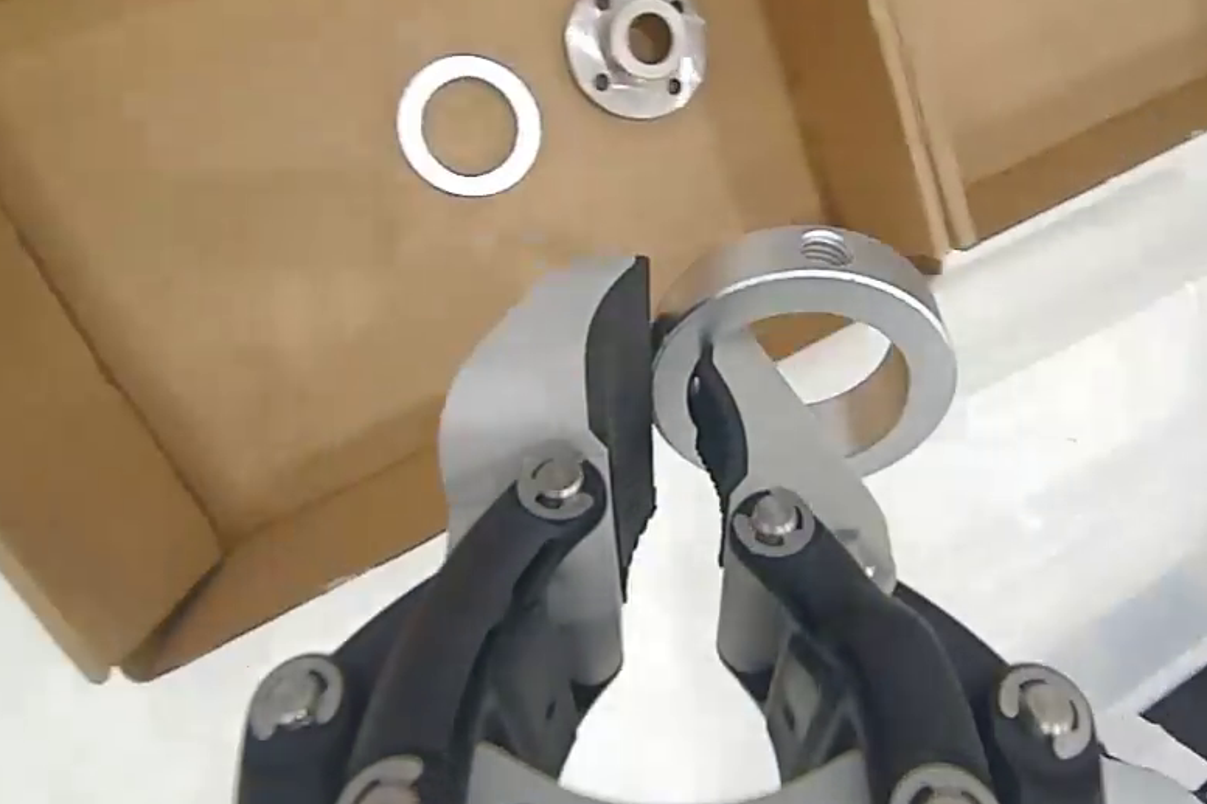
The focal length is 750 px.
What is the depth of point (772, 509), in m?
0.090
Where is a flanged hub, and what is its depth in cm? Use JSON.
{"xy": [592, 42], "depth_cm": 28.3}
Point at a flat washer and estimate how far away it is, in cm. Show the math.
Pixel: (415, 121)
Edge pixels: (395, 126), (541, 126)
Size in the image = 541 - 395 = 146 px
Actual size ≈ 5.2 cm
Depth = focal length * actual size / size in the image = 750 * 5.2 / 146 = 26.7 cm
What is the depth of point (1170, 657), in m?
0.350
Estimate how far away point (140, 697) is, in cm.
28.1
